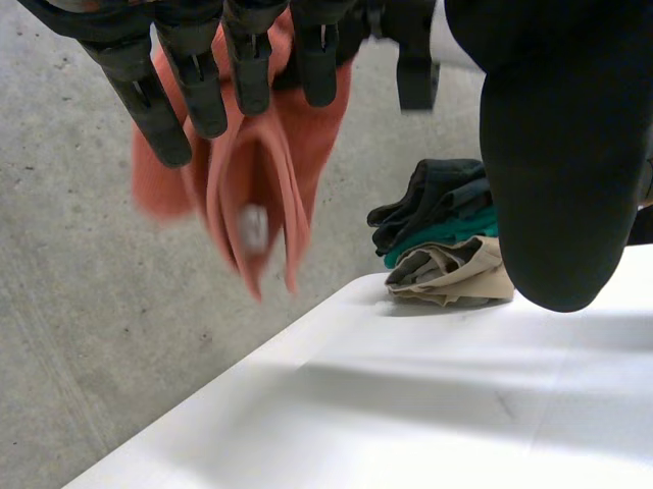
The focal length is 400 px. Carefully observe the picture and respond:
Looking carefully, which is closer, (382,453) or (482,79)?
(382,453)

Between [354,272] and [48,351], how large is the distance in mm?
662

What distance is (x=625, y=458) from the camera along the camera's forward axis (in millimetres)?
295

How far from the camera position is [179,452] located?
0.518 metres

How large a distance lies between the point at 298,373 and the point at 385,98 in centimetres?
90.8

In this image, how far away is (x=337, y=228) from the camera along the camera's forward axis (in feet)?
3.280

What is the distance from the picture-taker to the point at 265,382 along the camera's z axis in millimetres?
628

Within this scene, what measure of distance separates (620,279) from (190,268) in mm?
669

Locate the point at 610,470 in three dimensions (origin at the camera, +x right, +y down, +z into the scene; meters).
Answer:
(0.207, 0.163, 0.290)

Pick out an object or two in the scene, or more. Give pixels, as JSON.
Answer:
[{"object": "small white label", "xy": [253, 227]}]

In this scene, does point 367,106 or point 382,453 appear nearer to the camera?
point 382,453

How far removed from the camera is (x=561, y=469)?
0.305 meters

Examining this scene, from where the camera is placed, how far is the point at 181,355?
2.251ft

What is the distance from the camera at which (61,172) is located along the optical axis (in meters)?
0.591

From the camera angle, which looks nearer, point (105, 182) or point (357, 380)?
point (357, 380)

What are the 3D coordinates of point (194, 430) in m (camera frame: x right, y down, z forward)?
(-0.188, 0.258, 0.561)

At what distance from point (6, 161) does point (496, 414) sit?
0.685 m

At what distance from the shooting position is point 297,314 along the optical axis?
0.878 metres
